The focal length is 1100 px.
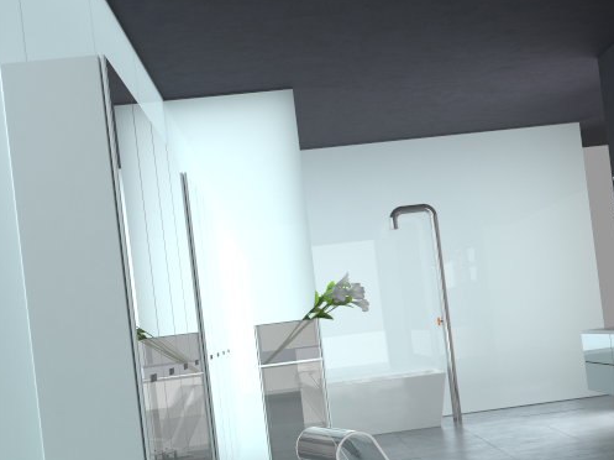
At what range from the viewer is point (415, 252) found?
14.7 m

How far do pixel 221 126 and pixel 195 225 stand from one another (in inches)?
125

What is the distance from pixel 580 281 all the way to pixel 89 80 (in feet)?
37.2

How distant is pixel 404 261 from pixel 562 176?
249cm

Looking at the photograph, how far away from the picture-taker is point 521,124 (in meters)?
14.7

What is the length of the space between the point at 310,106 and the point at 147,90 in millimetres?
2761

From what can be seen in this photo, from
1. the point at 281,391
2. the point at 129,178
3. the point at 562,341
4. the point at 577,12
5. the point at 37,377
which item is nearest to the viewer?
the point at 37,377

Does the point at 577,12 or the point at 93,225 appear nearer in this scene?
the point at 93,225

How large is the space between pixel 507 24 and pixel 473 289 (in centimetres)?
594

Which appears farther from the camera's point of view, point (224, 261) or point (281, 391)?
point (224, 261)

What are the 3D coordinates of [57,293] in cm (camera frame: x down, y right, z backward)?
(25, -95, -433)

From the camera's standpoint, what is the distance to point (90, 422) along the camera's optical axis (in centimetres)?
429

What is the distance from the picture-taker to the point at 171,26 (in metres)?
8.49

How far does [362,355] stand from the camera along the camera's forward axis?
14.6 metres

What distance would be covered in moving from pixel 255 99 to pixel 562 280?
5.79m

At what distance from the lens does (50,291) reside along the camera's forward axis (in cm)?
433

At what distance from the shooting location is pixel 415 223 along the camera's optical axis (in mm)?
14747

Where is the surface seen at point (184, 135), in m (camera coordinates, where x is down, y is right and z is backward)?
(-0.91, -1.18, -10.94)

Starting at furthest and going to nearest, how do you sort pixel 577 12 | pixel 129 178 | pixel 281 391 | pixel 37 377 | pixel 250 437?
1. pixel 250 437
2. pixel 281 391
3. pixel 577 12
4. pixel 129 178
5. pixel 37 377

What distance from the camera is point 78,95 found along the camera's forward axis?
4.40 m

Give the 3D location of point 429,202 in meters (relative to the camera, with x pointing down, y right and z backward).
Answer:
(-0.38, 1.65, -14.78)

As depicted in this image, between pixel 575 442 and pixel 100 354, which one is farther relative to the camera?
pixel 575 442

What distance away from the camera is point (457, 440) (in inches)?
459
